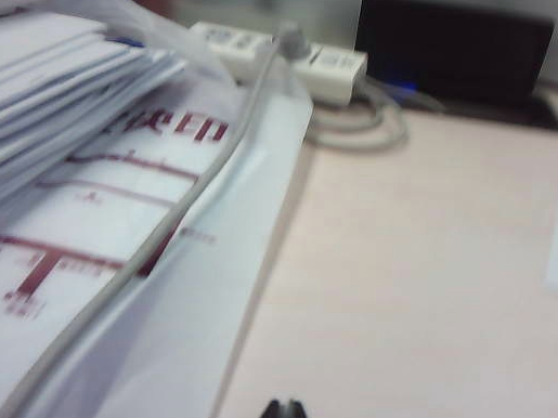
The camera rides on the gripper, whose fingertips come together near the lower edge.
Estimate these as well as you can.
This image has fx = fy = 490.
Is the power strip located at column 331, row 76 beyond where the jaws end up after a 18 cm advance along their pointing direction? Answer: Yes
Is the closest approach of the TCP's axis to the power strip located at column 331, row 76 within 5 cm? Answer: Yes
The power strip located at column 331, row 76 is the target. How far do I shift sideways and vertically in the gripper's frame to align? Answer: 0.3 cm right and 3.8 cm down
